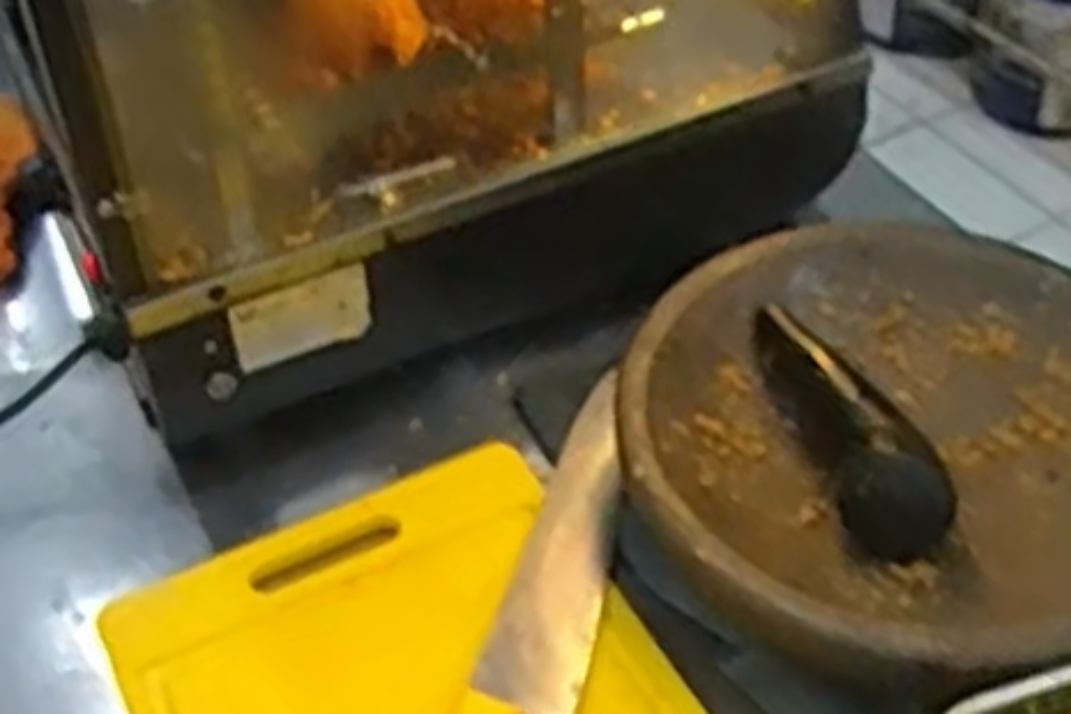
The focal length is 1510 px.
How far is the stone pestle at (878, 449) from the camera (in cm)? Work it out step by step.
Opposite edges: (777, 303), (907, 563)
True span ≈ 15.0 cm
Apparent span = √((907 - 777)² + (563 - 303)²) = 291 px
Depth = focal length × true span / apparent span = 1510 × 15.0 / 291 = 77.8 cm
